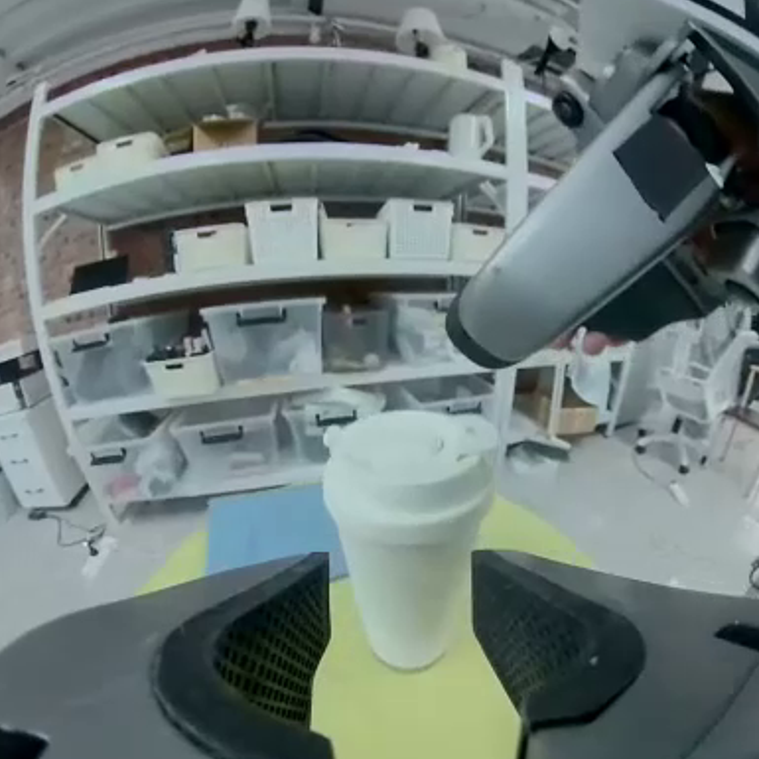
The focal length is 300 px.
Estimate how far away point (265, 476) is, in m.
1.273
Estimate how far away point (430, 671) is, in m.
0.201
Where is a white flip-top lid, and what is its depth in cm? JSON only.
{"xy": [407, 474], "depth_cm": 12.3}
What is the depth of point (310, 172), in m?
1.008
